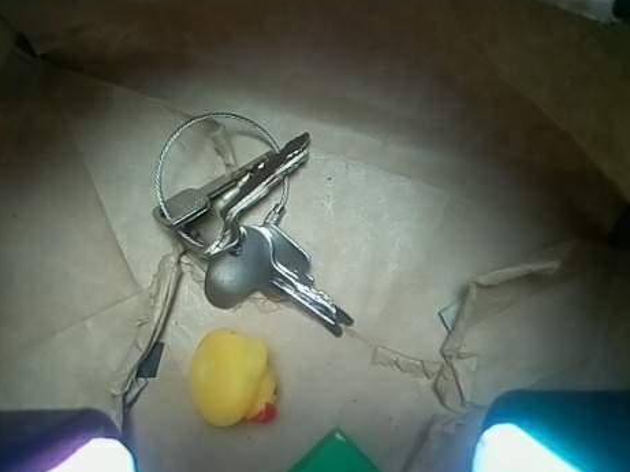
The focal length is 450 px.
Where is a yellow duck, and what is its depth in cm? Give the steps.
Pixel: (234, 385)
Opposite edges: (230, 330), (234, 423)
Apparent span = √((234 − 230)² + (423 − 330)²) = 93 px
Actual span ≈ 3.1 cm
Distance = focal length × actual span ÷ apparent span = 450 × 3.1 ÷ 93 = 15.0 cm
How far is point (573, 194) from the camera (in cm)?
16.2
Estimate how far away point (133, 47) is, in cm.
17.4
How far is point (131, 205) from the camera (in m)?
0.175
